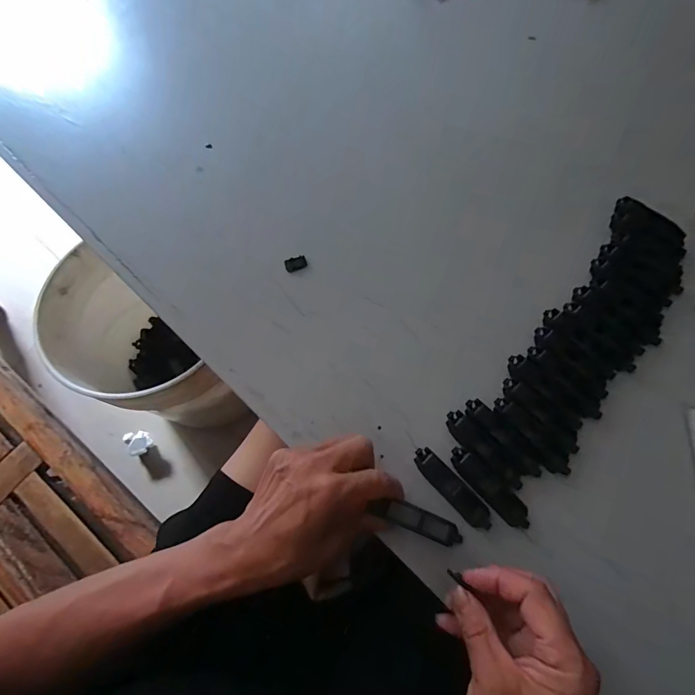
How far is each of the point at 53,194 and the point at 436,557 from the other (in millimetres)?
524

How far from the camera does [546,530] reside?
317 mm

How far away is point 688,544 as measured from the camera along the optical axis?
0.309 meters

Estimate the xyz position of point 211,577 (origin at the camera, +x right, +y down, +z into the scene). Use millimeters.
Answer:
(-88, 148, 261)

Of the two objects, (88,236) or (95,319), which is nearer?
(88,236)

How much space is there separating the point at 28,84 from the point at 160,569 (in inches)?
20.45

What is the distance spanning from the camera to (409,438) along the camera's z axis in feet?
1.120

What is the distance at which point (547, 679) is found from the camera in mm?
216

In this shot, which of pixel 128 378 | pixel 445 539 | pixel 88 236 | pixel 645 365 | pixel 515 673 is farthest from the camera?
pixel 128 378

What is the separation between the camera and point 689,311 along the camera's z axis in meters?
0.363

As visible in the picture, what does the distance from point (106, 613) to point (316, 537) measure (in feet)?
0.480

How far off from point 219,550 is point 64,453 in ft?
1.533

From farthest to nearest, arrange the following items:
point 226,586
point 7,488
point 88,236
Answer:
point 7,488 > point 88,236 > point 226,586

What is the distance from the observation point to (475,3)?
51.0 centimetres

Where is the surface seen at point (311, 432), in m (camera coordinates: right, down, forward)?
(-0.031, 0.072, 0.343)

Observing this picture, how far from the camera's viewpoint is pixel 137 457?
2.873ft

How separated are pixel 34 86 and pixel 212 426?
661 mm

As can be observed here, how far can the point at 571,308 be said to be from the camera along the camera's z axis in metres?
0.363

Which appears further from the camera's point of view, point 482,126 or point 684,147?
point 684,147

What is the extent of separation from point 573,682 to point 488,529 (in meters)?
0.105

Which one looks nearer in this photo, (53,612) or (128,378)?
(53,612)

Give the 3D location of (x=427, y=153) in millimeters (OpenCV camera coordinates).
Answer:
(92, -220, 462)

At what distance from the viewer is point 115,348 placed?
32.10 inches
